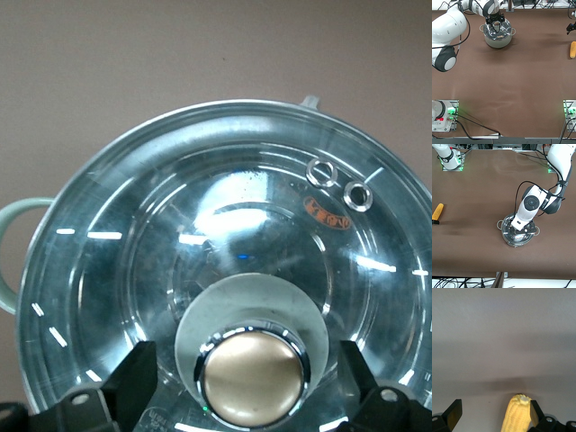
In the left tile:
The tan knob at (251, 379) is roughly 39 mm across.
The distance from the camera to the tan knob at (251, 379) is 137 mm.
